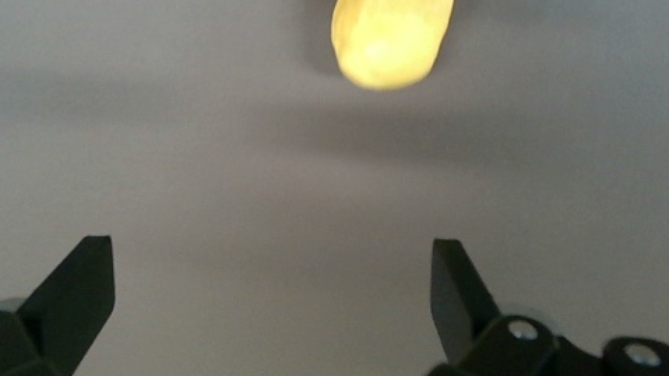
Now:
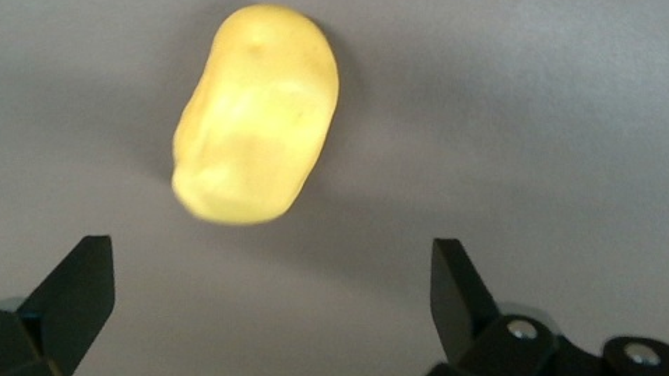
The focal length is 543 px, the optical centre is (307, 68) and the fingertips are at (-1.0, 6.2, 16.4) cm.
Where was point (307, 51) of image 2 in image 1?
out of view
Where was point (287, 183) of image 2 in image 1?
[429, 48]
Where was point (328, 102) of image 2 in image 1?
out of view
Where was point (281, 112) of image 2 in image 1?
out of view
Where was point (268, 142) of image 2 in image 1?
[411, 17]
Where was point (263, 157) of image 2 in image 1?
[409, 29]
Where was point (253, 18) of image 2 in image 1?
out of view
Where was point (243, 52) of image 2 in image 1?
out of view
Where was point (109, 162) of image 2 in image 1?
[277, 65]
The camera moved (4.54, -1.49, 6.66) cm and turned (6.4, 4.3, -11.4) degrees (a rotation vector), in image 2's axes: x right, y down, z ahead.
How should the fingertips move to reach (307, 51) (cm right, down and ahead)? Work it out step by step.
Match in image 1: out of view, so can't triangulate
Estimated depth ≈ 20.7 cm
Right of the camera = (x − centre x) × depth ÷ focal length = (307 − 307) × 20.7 ÷ 543 = 0.0 cm
Down from the camera = (y − centre y) × depth ÷ focal length = (51 − 68) × 20.7 ÷ 543 = -0.6 cm
From the fingertips = (right, down, depth) − fingertips = (0.0, -0.6, 20.7) − (-1.0, 6.2, 16.4) = (1.0, -6.8, 4.3) cm
If I closed now, would that point be between the fingertips? no
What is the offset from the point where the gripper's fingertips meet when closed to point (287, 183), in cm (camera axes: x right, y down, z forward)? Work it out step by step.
Match in image 1: (429, 48)
Lens distortion: small
Corrected for the turn = (429, 48) rotated by (-6.4, -4.3, 11.4) degrees = (383, 129)
Disparity in x = 383 − 287 = 96 px
Pixels from centre = 383 − 307 = 76 px
Depth = (focal length × move right − pixels from centre × move ahead) ÷ disparity = (543 × 4.54 − 76 × 6.66) ÷ 96 = (2465.22 − 506.16) ÷ 96 = 1959.06 ÷ 96 = 20.4 cm
Right of the camera = (x − centre x) × depth ÷ focal length = (287 − 307) × 20.4 ÷ 543 = -0.8 cm
Down from the camera = (y − centre y) × depth ÷ focal length = (183 − 68) × 20.4 ÷ 543 = 4.3 cm
From the fingertips = (right, down, depth) − fingertips = (-0.8, 4.3, 20.4) − (-1.0, 6.2, 16.4) = (0.2, -1.9, 4.0) cm
If I closed now, would that point be between the fingertips? no
